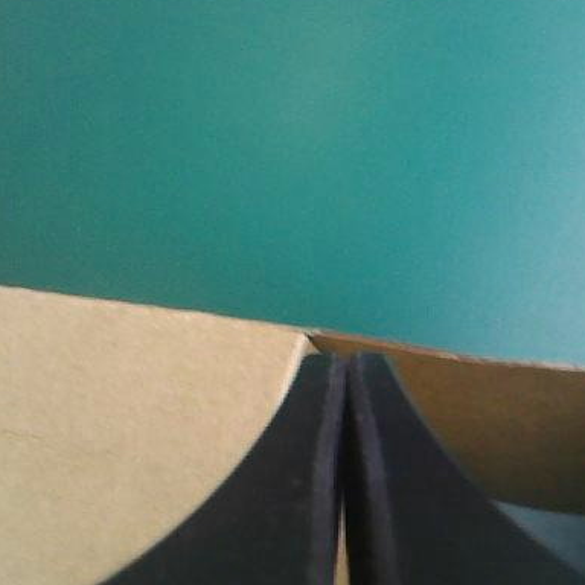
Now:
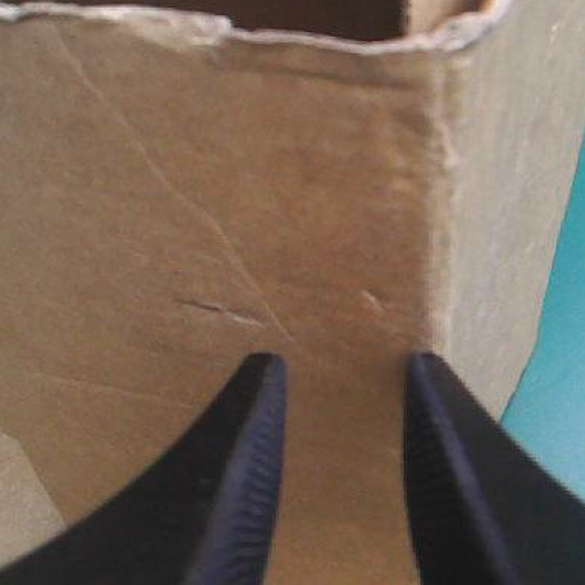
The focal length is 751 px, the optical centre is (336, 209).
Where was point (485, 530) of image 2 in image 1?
on the gripper
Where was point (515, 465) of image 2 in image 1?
on the gripper
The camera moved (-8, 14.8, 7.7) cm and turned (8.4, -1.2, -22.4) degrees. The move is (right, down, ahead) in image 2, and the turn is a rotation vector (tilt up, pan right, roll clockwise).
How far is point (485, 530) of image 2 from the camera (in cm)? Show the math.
Same point in image 1: it moves with the camera, so can't triangulate
Depth by eye ≈ 7.3 cm
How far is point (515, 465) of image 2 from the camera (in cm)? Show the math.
Same point in image 1: it moves with the camera, so can't triangulate
Depth by eye ≈ 8.6 cm
